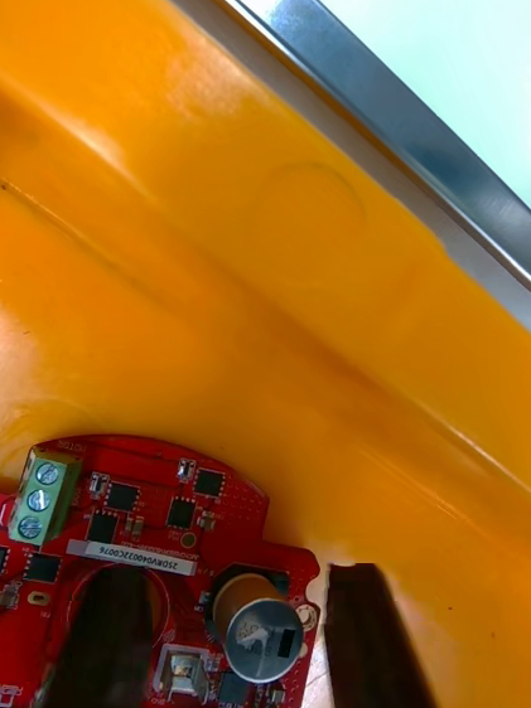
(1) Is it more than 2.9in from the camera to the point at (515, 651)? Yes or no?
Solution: yes
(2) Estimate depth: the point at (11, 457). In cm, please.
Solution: The point at (11, 457) sits 10.3cm from the camera.
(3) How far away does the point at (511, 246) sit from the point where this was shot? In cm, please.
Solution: In this image, the depth of the point at (511, 246) is roughly 9.8cm.
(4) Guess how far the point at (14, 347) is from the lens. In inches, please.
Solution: The point at (14, 347) sits 4.0in from the camera.
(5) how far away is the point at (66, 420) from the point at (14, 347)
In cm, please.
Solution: The distance of the point at (14, 347) from the point at (66, 420) is about 1.9cm.
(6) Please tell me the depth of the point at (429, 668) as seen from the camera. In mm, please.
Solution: The camera is separated from the point at (429, 668) by 133mm.
